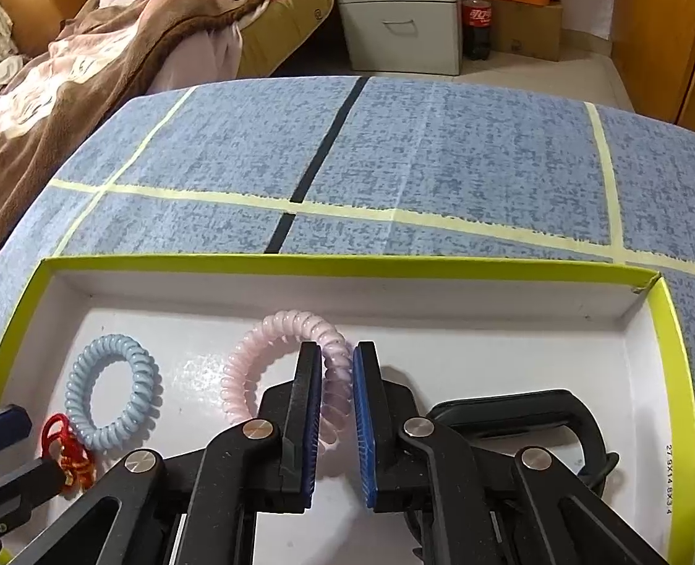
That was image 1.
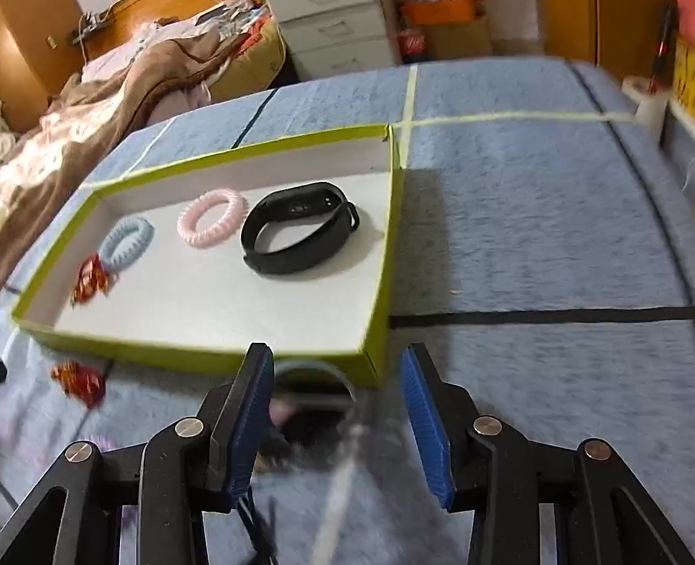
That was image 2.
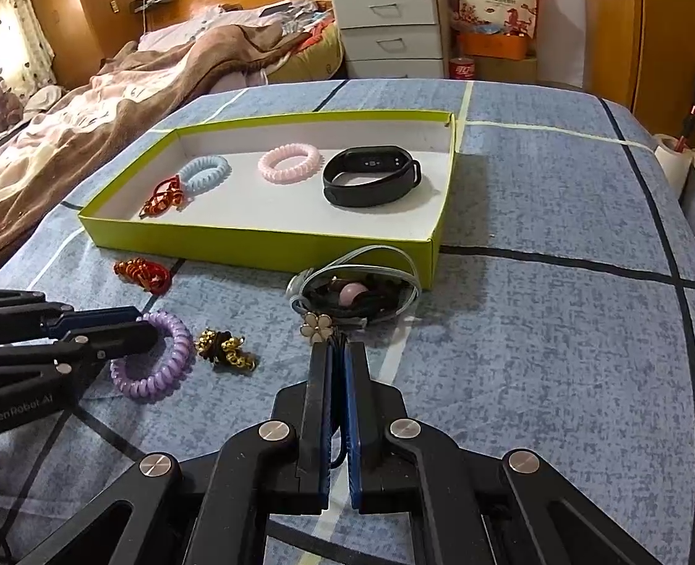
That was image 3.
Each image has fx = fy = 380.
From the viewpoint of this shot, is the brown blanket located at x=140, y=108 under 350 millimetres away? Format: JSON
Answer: {"answer": false}
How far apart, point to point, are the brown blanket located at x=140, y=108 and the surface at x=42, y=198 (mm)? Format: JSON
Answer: {"answer_mm": 356}
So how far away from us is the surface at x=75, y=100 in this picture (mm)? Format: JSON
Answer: {"answer_mm": 1266}
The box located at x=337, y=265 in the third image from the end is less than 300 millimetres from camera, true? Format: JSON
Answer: {"answer": true}
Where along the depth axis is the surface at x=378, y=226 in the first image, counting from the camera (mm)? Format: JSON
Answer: {"answer_mm": 165}
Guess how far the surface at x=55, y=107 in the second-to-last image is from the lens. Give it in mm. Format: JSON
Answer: {"answer_mm": 1426}
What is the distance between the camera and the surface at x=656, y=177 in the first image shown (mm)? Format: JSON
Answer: {"answer_mm": 150}
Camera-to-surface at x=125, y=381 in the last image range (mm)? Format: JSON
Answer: {"answer_mm": 174}
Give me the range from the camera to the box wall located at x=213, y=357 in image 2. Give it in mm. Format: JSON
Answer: {"answer_mm": 148}
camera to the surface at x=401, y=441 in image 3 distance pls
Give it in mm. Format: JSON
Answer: {"answer_mm": 72}
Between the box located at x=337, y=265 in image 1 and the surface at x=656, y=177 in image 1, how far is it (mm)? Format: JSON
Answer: {"answer_mm": 181}
